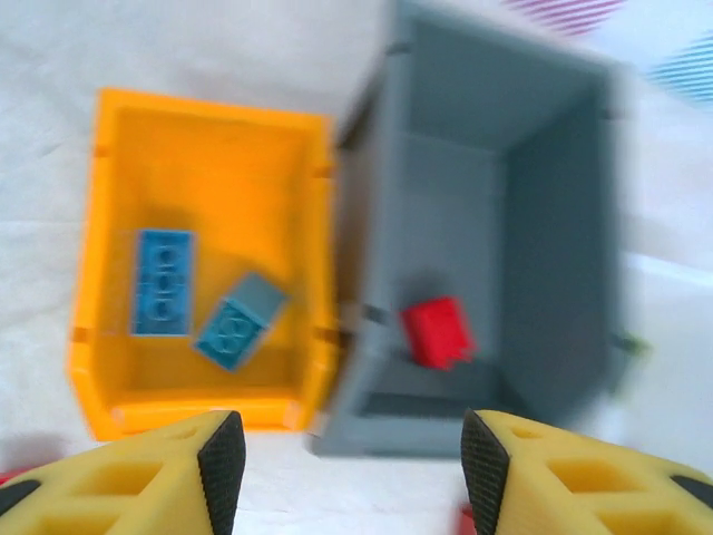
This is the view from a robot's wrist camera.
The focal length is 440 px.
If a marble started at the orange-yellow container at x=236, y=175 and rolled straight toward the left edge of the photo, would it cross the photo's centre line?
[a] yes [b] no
b
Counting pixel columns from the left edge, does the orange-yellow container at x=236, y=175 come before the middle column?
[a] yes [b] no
a
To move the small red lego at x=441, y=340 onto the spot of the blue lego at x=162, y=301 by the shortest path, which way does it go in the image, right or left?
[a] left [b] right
a
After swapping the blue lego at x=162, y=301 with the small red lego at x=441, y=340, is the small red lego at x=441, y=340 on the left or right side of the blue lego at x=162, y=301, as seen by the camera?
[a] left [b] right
a
